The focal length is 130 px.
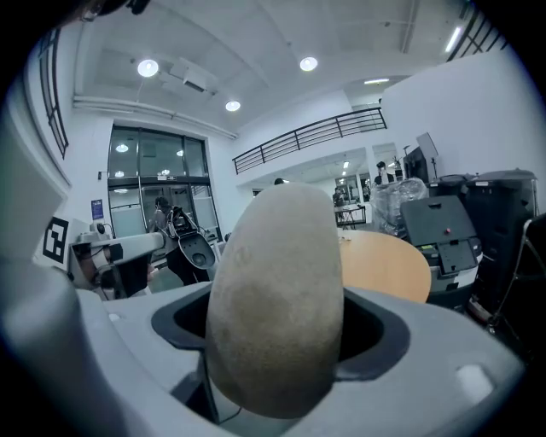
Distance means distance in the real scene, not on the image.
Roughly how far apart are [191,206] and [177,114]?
3.036 meters

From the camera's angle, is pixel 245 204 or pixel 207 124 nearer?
pixel 207 124

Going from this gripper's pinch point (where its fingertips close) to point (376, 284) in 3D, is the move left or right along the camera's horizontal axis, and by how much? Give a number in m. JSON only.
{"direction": "right", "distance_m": 0.339}

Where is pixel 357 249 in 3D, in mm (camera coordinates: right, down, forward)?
(450, 170, 625)

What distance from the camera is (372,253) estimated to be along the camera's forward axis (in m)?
0.534

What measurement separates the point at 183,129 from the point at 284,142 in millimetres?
3631

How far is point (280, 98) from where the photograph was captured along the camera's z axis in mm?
3831

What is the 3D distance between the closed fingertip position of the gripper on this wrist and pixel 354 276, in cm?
45.9

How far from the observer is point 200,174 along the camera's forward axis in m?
4.410

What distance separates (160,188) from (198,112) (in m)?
2.984

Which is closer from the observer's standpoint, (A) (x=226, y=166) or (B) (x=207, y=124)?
(B) (x=207, y=124)

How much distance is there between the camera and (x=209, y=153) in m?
4.327

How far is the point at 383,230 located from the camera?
1134mm

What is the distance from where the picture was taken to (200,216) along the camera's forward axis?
4.188 metres

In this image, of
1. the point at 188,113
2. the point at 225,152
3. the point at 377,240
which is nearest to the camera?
the point at 377,240

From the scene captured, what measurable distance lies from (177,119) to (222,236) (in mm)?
4451

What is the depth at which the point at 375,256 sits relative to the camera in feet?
1.640

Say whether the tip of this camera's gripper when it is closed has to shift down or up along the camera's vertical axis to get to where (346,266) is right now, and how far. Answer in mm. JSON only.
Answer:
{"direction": "down", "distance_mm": 156}

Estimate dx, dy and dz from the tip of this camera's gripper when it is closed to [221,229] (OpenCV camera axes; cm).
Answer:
(-202.1, 35.3, 456.9)

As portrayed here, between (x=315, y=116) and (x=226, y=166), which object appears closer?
(x=315, y=116)

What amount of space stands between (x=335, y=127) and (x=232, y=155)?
4.325 metres

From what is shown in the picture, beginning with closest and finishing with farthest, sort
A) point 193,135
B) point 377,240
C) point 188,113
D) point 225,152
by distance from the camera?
point 377,240 < point 188,113 < point 193,135 < point 225,152

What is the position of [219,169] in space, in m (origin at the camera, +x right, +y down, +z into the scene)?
(-2.194, -1.959, 4.724)

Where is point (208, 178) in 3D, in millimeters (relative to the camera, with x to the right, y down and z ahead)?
(-2561, -1539, 4553)

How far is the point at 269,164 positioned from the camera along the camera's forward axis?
4.702 meters

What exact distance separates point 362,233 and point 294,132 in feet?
15.131

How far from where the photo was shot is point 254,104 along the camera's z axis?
3.953m
